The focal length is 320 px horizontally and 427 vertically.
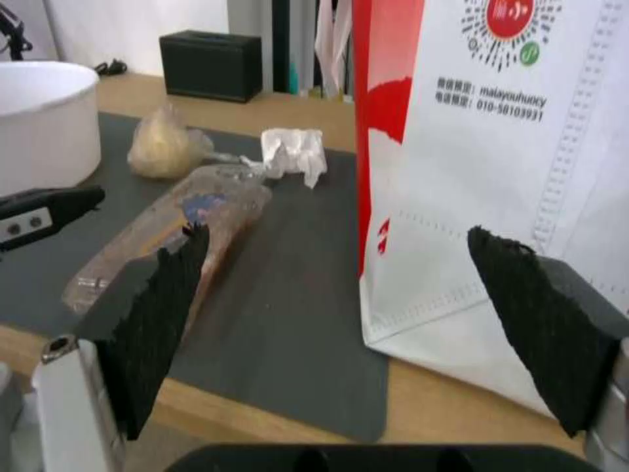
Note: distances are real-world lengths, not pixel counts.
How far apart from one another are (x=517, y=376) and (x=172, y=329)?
9.12 inches

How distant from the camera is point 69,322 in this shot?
269mm

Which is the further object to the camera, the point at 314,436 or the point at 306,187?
the point at 306,187

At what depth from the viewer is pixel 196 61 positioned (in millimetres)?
717

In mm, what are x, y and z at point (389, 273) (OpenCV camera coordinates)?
(55, 21, 244)

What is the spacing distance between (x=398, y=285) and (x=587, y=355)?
0.168 meters

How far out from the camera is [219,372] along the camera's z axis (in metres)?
0.248

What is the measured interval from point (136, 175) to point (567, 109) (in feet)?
1.561

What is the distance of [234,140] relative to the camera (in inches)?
22.21

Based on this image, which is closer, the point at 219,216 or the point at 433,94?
the point at 433,94

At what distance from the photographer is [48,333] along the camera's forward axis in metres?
0.261

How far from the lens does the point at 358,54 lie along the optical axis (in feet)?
0.842

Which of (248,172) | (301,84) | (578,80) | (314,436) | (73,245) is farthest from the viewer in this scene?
(301,84)

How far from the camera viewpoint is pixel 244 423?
0.736ft

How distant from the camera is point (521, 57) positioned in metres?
0.171

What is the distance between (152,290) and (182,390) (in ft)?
0.583

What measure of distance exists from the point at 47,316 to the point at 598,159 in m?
0.400

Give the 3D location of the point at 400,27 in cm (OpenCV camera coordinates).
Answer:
(5.3, -9.9, 20.3)

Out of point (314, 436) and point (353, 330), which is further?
point (353, 330)

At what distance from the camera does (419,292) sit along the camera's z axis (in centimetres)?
23.5

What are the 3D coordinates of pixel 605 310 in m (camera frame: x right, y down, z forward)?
(0.069, 0.013, 0.076)

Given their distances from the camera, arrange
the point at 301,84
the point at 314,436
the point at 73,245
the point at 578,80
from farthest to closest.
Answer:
the point at 301,84 → the point at 73,245 → the point at 314,436 → the point at 578,80

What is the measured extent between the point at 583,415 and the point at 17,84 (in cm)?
68.2
